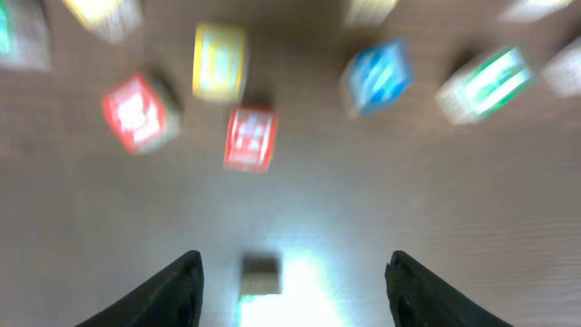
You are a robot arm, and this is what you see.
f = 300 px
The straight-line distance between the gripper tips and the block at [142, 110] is 14.2 centimetres.
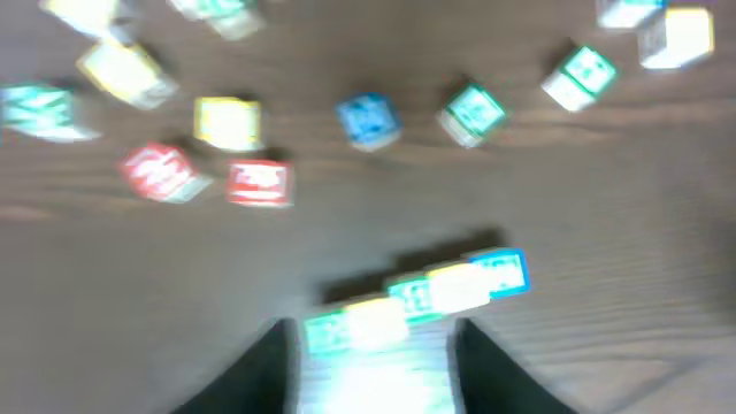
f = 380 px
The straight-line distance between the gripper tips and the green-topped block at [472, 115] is 21.0 centimetres.
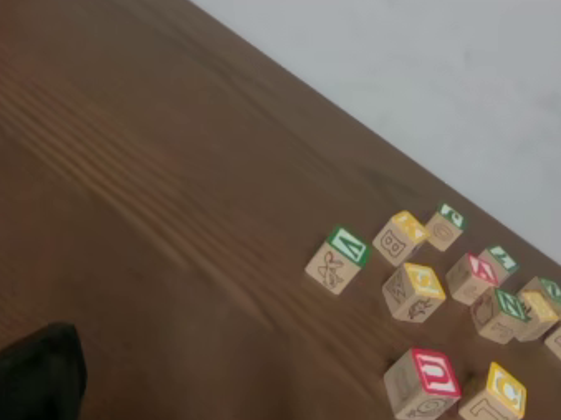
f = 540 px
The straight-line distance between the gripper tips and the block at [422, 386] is 24.0 centimetres.
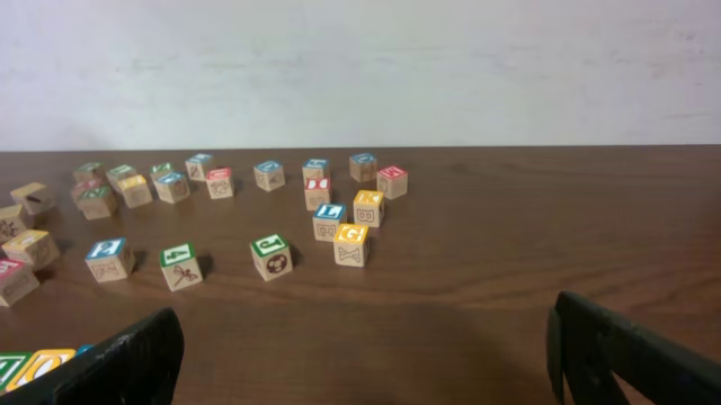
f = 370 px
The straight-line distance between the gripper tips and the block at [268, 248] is 26.3 centimetres.
